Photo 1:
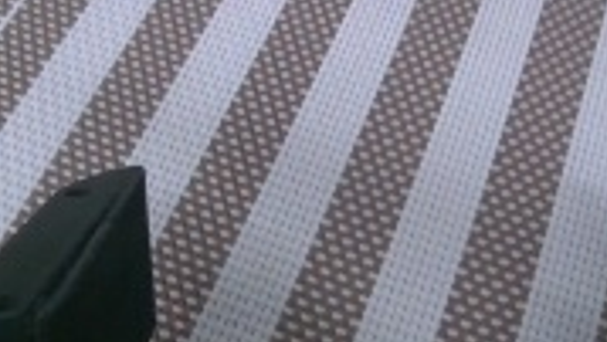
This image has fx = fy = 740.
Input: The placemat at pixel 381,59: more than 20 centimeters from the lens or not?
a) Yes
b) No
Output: b) No
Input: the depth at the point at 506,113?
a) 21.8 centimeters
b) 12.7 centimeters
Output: b) 12.7 centimeters
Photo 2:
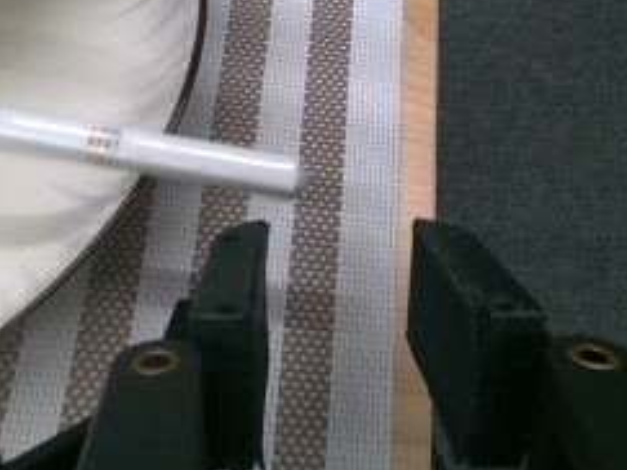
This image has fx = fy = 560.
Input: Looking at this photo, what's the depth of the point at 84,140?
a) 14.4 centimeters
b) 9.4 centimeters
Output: b) 9.4 centimeters
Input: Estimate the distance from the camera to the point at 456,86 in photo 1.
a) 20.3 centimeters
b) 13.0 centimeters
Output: b) 13.0 centimeters
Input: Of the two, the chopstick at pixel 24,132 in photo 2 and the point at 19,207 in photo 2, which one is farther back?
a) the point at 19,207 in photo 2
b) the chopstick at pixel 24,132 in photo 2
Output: a) the point at 19,207 in photo 2
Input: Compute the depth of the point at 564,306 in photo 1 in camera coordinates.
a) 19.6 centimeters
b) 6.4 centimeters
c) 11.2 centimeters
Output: c) 11.2 centimeters
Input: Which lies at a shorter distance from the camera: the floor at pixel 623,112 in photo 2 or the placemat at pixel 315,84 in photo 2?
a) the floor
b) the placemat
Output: b) the placemat
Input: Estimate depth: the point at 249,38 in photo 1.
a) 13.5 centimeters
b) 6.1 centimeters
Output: a) 13.5 centimeters
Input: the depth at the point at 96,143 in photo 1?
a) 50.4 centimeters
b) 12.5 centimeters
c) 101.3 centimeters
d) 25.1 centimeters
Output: b) 12.5 centimeters
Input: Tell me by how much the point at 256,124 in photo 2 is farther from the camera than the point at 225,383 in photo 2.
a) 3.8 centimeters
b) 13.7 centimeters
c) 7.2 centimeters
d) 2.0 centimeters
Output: c) 7.2 centimeters
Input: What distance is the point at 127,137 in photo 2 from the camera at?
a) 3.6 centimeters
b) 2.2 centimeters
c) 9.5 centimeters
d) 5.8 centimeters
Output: c) 9.5 centimeters
